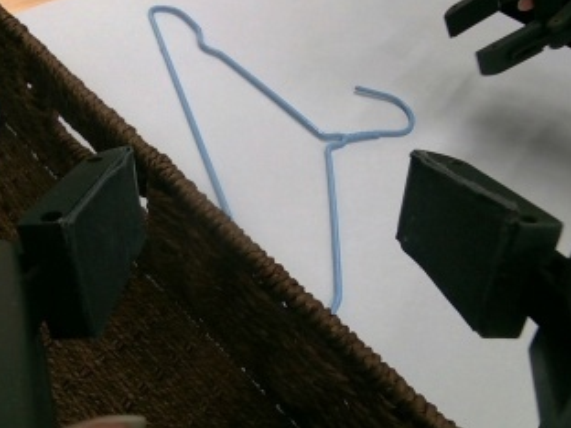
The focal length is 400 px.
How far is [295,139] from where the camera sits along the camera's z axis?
32.4 centimetres

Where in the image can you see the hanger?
(332, 141)

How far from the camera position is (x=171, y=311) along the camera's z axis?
224mm

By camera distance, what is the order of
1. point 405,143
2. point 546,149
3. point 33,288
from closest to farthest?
1. point 33,288
2. point 405,143
3. point 546,149

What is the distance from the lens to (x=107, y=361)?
0.661ft

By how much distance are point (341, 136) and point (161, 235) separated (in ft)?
0.681

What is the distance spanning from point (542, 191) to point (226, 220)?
33.2 centimetres

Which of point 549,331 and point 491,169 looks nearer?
point 549,331

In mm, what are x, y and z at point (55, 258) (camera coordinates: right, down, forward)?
(-43, 8, 71)

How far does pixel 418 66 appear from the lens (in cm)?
41.9

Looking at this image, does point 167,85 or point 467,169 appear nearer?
point 467,169

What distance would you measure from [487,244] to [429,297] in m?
0.203

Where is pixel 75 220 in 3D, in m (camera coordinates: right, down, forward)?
(-0.040, 0.001, 0.072)

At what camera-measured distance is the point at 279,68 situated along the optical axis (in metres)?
0.367

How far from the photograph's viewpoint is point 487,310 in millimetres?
88

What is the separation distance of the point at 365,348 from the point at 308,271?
145 mm

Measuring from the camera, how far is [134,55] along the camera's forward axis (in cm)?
33.4

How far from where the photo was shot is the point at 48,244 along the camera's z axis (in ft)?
0.228
